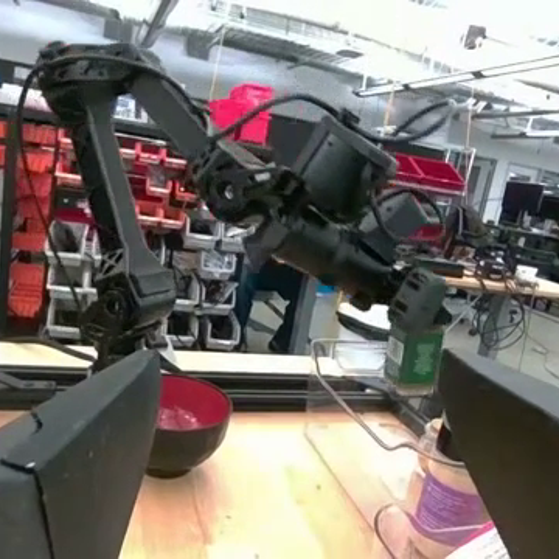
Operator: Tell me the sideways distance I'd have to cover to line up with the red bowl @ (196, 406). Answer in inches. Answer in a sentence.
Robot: In the left-right direction, the red bowl @ (196, 406) is displaced from the claw by 2.6 inches left.
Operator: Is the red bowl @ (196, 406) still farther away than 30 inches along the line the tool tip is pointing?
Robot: No.
